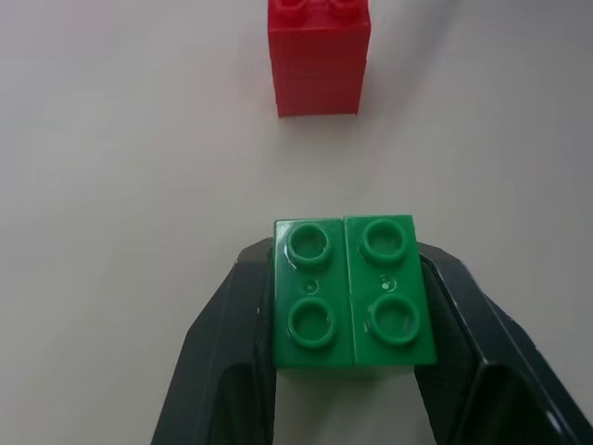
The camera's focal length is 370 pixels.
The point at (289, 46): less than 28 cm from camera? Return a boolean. True
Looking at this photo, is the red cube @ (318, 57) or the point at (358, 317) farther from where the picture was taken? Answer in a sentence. The farther one is the red cube @ (318, 57).
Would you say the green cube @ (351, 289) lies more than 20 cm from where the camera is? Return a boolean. False
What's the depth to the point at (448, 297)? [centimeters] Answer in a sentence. I'd say 6.9 cm.
